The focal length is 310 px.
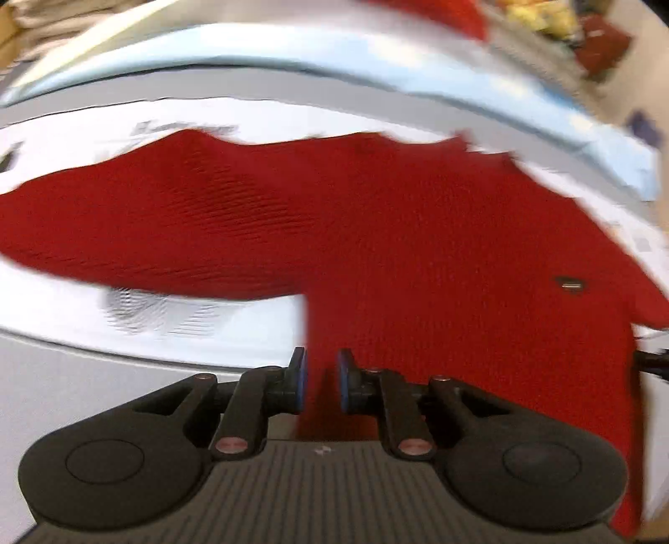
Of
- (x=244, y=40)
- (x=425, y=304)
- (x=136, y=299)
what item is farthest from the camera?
(x=244, y=40)

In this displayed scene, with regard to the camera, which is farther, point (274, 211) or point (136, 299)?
point (274, 211)

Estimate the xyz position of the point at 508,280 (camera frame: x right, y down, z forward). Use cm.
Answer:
(17.9, 0.0, 27.0)

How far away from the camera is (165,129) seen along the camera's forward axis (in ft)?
0.946

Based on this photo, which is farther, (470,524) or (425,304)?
(425,304)

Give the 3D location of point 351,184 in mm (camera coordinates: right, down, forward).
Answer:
(23, -88, 276)

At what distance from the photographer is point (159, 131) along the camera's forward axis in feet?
0.938

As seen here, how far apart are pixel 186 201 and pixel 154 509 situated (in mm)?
238

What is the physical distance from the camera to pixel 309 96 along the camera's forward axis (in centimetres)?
35.9

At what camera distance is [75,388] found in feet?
0.542

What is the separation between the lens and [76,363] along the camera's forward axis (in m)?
0.173

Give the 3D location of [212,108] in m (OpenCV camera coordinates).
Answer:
(-0.137, -0.206, 0.316)

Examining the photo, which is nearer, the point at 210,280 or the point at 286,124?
the point at 210,280

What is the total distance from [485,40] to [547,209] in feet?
1.493

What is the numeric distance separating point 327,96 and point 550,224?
0.344m

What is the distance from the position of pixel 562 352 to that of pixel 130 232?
423 mm

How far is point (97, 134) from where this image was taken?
27.1cm

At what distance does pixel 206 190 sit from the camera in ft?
0.780

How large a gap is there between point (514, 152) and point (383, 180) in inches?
12.09

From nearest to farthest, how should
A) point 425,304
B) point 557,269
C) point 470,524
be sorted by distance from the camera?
point 470,524
point 425,304
point 557,269

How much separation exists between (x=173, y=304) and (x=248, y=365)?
7.2 centimetres

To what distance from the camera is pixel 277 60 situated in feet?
1.243

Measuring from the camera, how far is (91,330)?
18.7 cm
